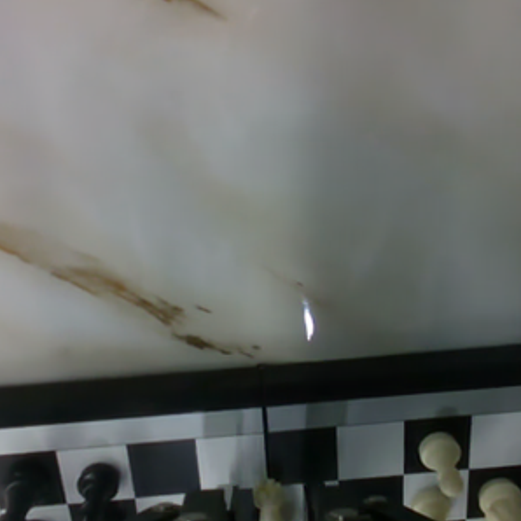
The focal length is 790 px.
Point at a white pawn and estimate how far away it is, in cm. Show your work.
Position in the image: (439, 448)
Edges: (428, 435), (462, 486)
Size in pixels = sqrt((462 - 428)^2 + (486 - 435)^2) = 61 px
True size ≈ 1.9 cm
Distance from the camera = focal length * true size / size in pixels = 790 * 1.9 / 61 = 24.6 cm
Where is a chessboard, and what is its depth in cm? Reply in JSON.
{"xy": [310, 425], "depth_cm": 25.1}
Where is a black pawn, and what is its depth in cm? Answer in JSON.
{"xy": [97, 483], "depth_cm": 24.9}
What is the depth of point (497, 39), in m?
0.215
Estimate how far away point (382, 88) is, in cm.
21.9
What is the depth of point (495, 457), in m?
0.261
